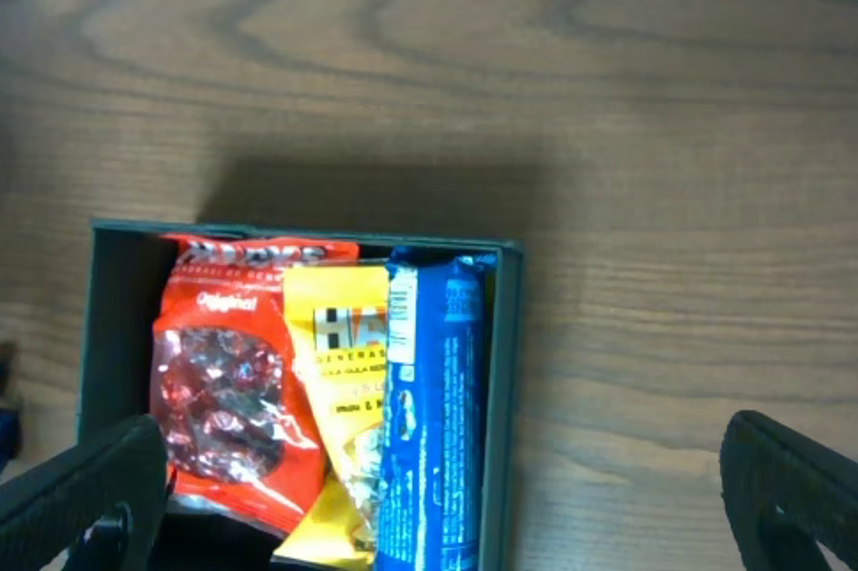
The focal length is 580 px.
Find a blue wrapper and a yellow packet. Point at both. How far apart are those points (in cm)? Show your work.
Blue wrapper: at (434, 409), depth: about 23.6 cm
Yellow packet: at (337, 296), depth: about 27.8 cm
Gap across the image: about 6.4 cm
Depth gap = 27.8 - 23.6 = 4.2 cm
Total distance = sqrt(gap across the image^2 + depth gap^2) = sqrt(6.4^2 + 4.2^2) = 7.7 cm
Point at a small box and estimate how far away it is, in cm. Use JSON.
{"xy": [131, 262], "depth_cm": 28.8}
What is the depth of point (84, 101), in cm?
36.5
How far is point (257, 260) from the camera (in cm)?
30.2
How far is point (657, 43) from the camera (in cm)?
29.7
